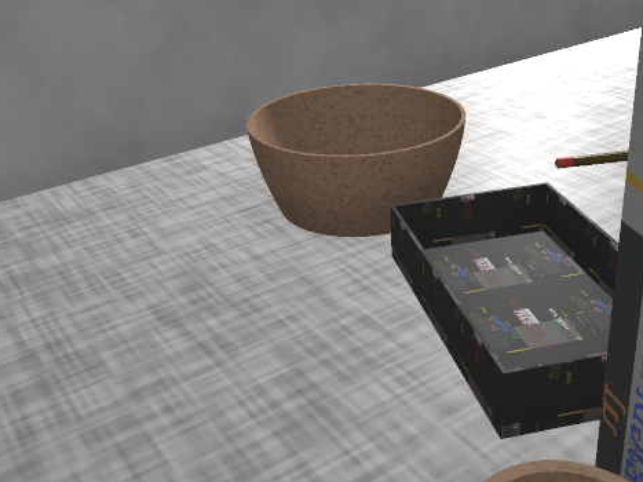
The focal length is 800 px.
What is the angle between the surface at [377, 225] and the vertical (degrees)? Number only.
21

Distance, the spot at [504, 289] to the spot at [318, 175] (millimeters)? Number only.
125

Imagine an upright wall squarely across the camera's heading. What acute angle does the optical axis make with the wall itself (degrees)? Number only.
62

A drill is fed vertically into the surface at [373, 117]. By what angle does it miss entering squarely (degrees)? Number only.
75

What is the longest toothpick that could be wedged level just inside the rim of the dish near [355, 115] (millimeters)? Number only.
137

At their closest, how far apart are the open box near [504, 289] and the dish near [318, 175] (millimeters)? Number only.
15

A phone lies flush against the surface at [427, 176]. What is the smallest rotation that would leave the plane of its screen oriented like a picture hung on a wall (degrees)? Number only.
15

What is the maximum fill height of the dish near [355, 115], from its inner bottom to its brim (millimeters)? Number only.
58

